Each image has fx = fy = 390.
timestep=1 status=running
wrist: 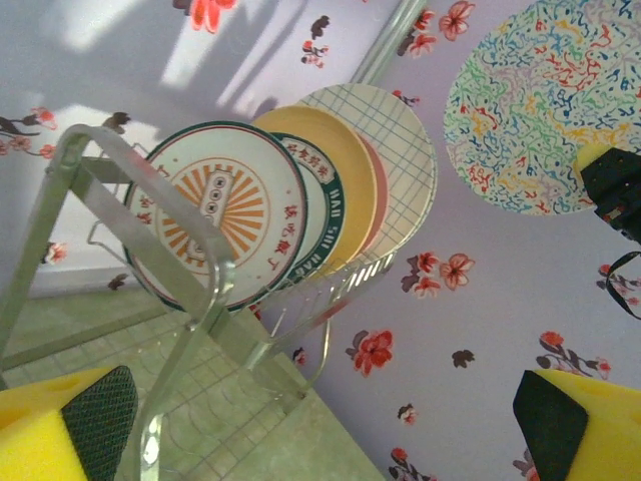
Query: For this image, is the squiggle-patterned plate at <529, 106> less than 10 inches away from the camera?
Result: No
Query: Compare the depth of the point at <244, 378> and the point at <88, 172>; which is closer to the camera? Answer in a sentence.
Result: Between the point at <244, 378> and the point at <88, 172>, the one more in the foreground is the point at <88, 172>.
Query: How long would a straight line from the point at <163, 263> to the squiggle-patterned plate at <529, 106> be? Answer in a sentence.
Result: The straight-line distance between the point at <163, 263> and the squiggle-patterned plate at <529, 106> is 17.5 inches.
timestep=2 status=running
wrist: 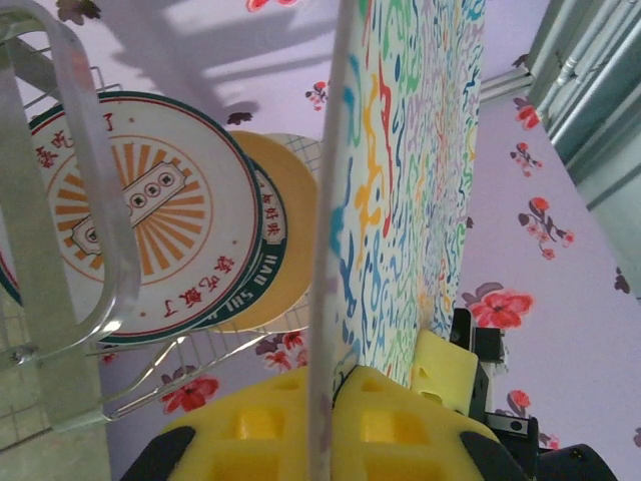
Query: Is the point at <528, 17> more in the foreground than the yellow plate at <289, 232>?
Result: No
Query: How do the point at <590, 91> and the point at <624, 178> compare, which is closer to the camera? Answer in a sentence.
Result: Checking the point at <590, 91> against the point at <624, 178>, the one with less depth is the point at <590, 91>.
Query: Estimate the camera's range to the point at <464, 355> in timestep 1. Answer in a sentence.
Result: In camera coordinates, the point at <464, 355> in timestep 1 has a depth of 28.3 inches.
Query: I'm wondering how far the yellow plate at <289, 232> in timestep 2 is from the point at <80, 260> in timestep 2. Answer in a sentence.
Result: The Euclidean distance from the point at <80, 260> in timestep 2 to the yellow plate at <289, 232> in timestep 2 measures 6.9 inches.
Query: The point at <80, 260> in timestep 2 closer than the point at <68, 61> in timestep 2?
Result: No
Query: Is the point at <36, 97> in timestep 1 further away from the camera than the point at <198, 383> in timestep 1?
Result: No
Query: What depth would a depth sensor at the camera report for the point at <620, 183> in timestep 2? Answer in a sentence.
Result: As far as I can tell, the point at <620, 183> in timestep 2 is 136.2 inches from the camera.
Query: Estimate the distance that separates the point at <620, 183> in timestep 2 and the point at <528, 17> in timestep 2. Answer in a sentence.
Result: The 3D distance between the point at <620, 183> in timestep 2 and the point at <528, 17> in timestep 2 comes to 144.5 inches.
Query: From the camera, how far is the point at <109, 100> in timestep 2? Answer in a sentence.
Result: The depth of the point at <109, 100> in timestep 2 is 11.1 inches.
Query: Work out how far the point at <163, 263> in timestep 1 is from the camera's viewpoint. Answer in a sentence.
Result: The range from the camera to the point at <163, 263> in timestep 1 is 12.6 inches.
